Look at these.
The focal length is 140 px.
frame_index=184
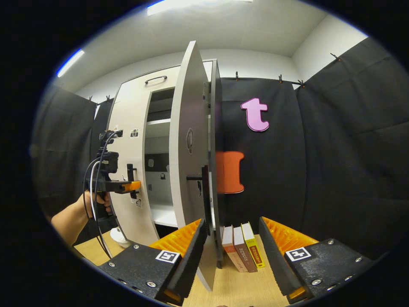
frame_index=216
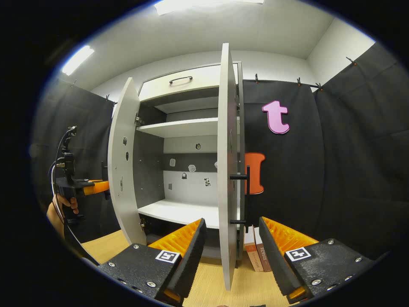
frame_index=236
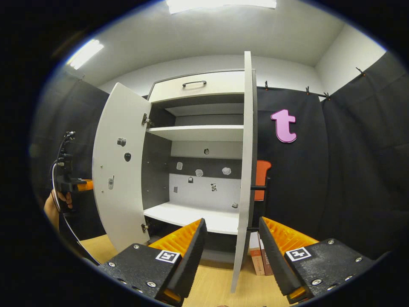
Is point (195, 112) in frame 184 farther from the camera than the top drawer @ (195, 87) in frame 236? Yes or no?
No.
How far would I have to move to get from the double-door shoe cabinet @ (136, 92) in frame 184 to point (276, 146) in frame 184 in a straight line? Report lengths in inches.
25.3 in.
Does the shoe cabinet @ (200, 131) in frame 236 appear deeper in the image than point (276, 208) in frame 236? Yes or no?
No.
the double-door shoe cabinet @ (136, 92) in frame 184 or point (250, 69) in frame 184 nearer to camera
The double-door shoe cabinet @ (136, 92) in frame 184.
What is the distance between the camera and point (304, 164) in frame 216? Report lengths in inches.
20.2 in.
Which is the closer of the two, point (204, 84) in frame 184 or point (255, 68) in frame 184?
Point (204, 84) in frame 184.
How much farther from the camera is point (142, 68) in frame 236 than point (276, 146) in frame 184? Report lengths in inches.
41.8 in.
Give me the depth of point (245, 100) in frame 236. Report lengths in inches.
5.5 in.
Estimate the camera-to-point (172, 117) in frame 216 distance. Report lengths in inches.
26.5 in.
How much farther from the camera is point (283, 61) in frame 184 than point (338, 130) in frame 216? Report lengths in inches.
24.2 in.
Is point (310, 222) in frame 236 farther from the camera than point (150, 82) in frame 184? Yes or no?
Yes.
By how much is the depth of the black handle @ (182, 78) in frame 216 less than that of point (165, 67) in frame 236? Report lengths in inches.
45.6 in.
